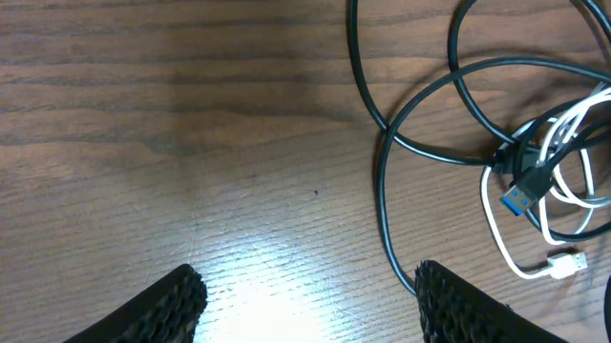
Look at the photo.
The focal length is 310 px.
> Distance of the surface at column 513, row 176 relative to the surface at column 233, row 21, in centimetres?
That's roughly 17.6 cm.
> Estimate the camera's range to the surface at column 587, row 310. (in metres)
About 0.216 m from the camera.
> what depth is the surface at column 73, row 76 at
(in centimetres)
Looks like 14.1 cm.
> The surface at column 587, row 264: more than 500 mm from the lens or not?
No
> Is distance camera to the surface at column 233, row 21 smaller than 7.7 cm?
No
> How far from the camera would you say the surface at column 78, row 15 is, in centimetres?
About 14.0 cm from the camera.
